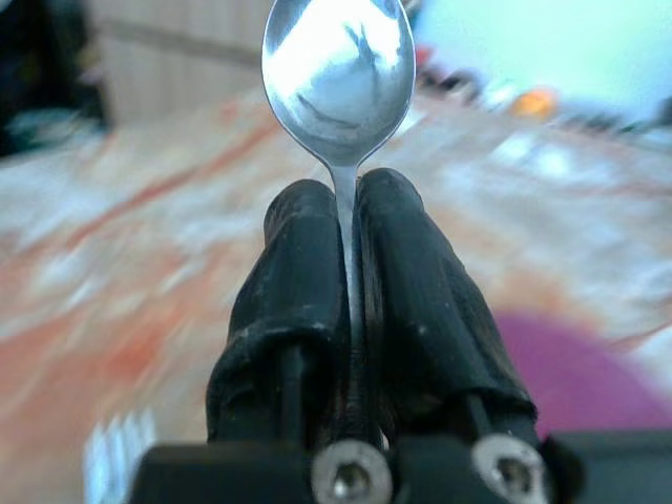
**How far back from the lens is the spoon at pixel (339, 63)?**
The depth is 10.8 cm.

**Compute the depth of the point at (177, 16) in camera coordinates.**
Roughly 87.0 cm from the viewpoint.

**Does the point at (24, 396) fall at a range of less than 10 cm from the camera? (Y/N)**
N

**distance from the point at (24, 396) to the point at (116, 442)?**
Best guess: 5.6 cm.

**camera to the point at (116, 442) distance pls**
It's 17.4 cm away.

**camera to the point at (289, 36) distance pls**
I'd say 10.8 cm.

